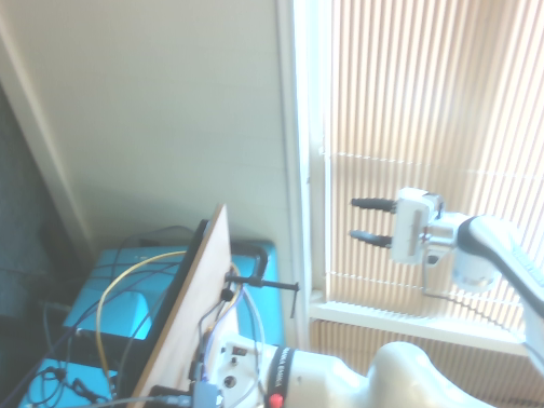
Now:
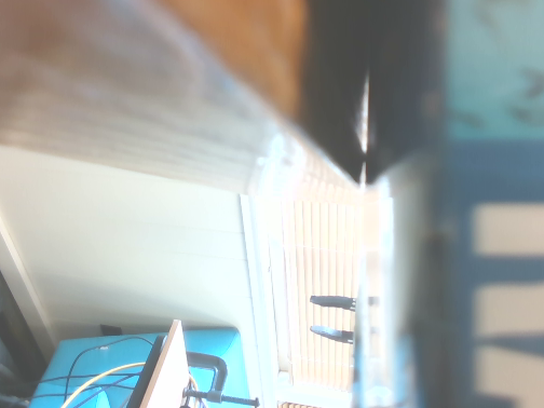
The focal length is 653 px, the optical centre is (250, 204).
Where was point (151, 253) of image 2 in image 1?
[190, 163]
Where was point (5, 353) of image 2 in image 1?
[48, 262]
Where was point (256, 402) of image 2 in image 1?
[295, 288]
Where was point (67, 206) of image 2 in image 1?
[108, 114]
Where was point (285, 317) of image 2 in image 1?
[321, 232]
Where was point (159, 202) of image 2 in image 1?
[199, 110]
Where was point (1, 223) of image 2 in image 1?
[44, 132]
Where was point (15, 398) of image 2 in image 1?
[58, 305]
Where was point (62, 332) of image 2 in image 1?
[102, 245]
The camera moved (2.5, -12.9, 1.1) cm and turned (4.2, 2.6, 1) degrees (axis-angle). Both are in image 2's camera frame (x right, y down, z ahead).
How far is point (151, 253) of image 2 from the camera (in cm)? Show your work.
In image 1: (190, 163)
Lens distortion: small
With the camera's turn undone = (190, 163) rotated by (-4.2, -2.6, -1) degrees = (160, 212)
Shift in y = 212 - 253 = -41 px
Pixels from centre = 212 - 204 = 8 px
Depth = (focal length * move down - pixels from centre * move ahead) / shift = (653 * (-12.9) - 8 * 1.1) / (-41) = (-8423.7 - 8.8) / (-41) = -8432.5 / (-41) = 205.7 cm
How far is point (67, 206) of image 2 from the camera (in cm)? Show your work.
In image 1: (108, 114)
Lens distortion: small
With the camera's turn undone = (108, 114) rotated by (-4.2, -2.6, -1) degrees = (77, 164)
Shift in y = 164 - 206 = -42 px
Pixels from centre = 164 - 204 = -40 px
Depth = (focal length * move down - pixels from centre * move ahead) / shift = (653 * (-12.9) - (-40) * 1.1) / (-42) = (-8423.7 - (-44)) / (-42) = -8379.7 / (-42) = 199.5 cm
